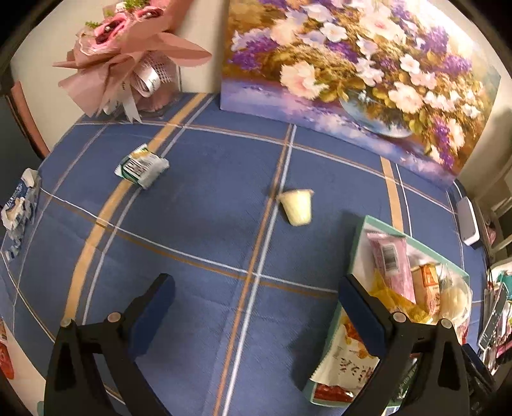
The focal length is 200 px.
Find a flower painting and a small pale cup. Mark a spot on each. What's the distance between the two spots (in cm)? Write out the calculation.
Flower painting: at (351, 64), depth ≈ 22.5 cm
Small pale cup: at (296, 206), depth ≈ 22.1 cm
Gap across the image ≈ 27.5 cm
Depth gap = 22.5 − 22.1 = 0.4 cm
Total distance = √(gap across the image² + depth gap²) = √(27.5² + 0.4²) = 27.5 cm
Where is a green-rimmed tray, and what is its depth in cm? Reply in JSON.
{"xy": [358, 243], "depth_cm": 20.4}
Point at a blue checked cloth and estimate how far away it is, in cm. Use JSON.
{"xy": [205, 224], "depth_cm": 23.5}
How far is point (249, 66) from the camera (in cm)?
27.7
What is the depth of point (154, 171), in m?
0.243
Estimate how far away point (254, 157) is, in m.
0.296
